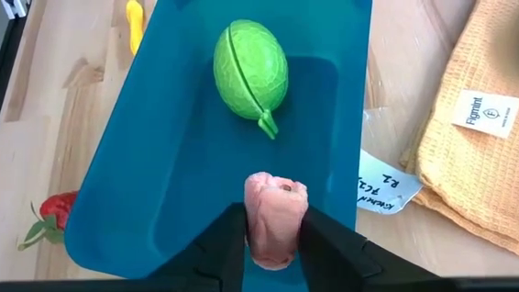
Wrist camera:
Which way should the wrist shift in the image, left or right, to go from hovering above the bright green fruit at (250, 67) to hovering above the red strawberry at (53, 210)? Left
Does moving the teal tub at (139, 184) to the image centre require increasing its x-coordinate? Yes
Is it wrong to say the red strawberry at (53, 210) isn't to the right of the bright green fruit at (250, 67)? No
